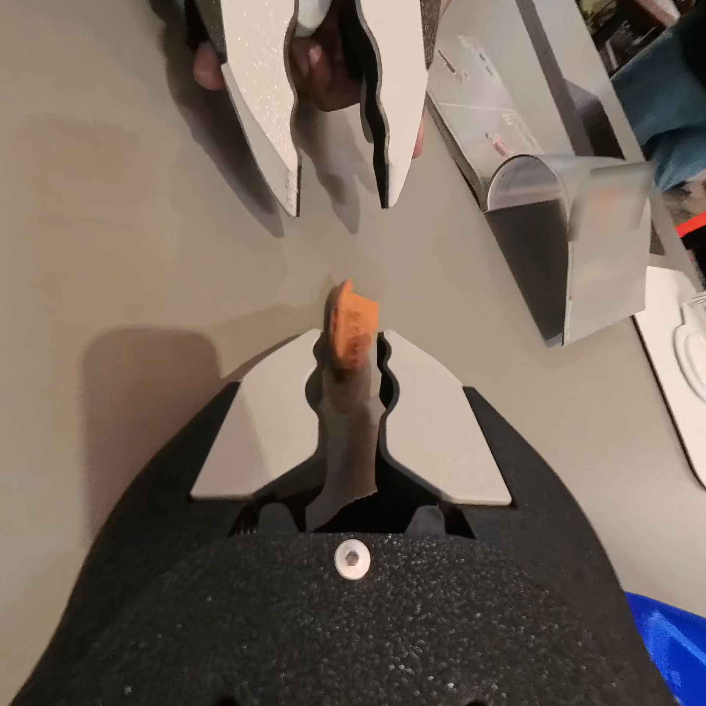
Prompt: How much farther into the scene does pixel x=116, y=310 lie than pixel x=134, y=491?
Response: About 2.4 in.

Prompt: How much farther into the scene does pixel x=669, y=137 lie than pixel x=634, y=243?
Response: About 16.5 in.

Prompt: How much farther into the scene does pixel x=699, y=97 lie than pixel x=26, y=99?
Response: About 25.4 in.

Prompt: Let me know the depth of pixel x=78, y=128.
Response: About 5.4 in.

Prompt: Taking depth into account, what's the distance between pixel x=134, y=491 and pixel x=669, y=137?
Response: About 42.7 in.

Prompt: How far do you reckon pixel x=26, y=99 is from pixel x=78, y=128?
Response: About 0.8 in.

